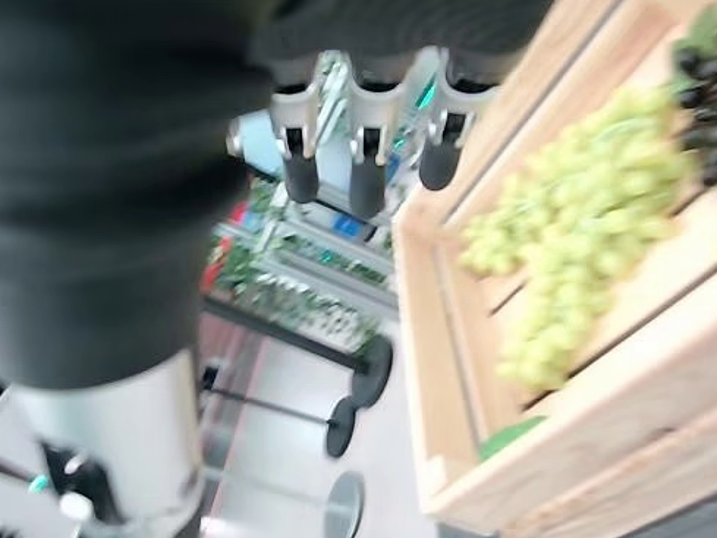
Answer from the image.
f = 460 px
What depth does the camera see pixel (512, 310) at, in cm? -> 43.1
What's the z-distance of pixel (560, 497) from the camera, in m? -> 0.249
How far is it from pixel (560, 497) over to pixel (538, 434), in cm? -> 6.4
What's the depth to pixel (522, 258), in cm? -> 45.1
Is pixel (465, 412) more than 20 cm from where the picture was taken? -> Yes.
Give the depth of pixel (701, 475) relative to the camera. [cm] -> 23.7
